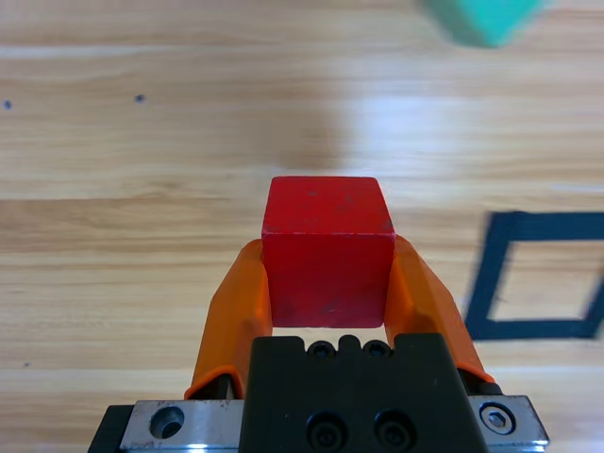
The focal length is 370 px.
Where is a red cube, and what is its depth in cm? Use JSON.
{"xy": [327, 230], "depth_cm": 11.1}
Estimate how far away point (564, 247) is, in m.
0.225
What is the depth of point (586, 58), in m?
0.174
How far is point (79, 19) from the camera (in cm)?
16.7
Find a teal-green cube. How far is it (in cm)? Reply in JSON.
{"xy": [475, 23], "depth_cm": 13.3}
